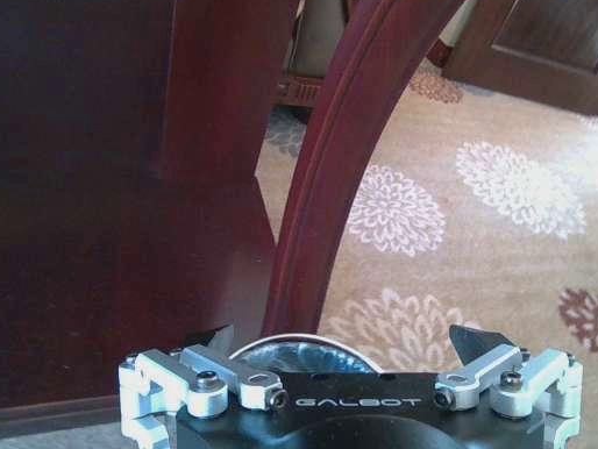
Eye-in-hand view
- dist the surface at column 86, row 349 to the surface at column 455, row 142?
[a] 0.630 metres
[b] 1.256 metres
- [b] 1.256 metres
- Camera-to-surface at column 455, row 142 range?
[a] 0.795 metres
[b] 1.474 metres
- [b] 1.474 metres
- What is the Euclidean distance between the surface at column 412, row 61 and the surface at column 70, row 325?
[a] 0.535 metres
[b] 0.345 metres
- [a] 0.535 metres
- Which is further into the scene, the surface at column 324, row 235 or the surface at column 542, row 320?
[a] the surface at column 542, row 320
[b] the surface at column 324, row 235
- [a] the surface at column 542, row 320
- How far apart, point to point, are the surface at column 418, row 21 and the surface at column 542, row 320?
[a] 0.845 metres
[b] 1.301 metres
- [a] 0.845 metres
